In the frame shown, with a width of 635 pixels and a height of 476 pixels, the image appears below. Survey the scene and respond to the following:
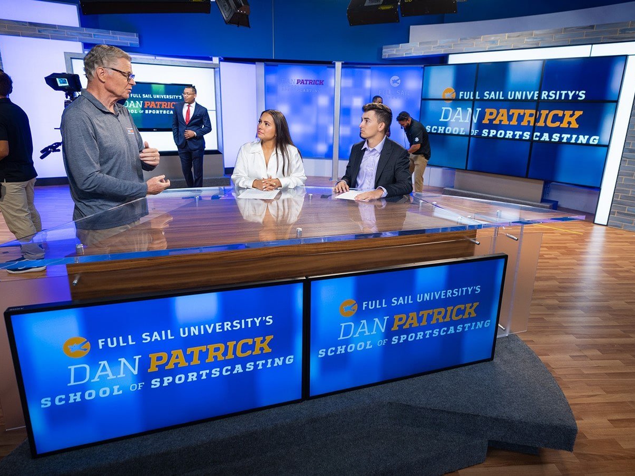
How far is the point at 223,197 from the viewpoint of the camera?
7.36 feet

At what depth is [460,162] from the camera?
25.3 feet

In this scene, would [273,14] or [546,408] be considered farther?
[273,14]

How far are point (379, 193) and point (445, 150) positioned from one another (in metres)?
6.05

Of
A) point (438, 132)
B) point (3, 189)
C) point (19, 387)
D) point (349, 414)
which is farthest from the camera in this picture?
point (438, 132)

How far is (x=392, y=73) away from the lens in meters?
8.48

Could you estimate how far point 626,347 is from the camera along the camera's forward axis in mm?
2949

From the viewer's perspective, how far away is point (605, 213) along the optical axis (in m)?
6.10

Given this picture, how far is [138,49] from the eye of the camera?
736 centimetres

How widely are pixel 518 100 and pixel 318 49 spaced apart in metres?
3.76

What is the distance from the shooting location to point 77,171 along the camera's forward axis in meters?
1.84

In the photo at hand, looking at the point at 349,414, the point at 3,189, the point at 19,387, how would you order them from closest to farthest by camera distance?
the point at 19,387 → the point at 349,414 → the point at 3,189

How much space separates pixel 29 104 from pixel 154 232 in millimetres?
7144

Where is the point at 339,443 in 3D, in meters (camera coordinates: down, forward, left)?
(0.82, 1.73, -0.08)

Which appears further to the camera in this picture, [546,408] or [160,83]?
[160,83]

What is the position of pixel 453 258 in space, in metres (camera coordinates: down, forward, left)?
(0.09, 1.81, -0.55)

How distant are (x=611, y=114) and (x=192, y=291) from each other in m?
6.42

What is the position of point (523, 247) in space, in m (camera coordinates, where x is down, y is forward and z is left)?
(0.05, 2.23, -1.01)

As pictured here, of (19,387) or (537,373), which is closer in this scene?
(19,387)

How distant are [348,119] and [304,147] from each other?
107cm

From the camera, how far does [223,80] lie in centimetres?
805

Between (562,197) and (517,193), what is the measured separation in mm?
612

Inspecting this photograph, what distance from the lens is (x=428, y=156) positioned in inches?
260
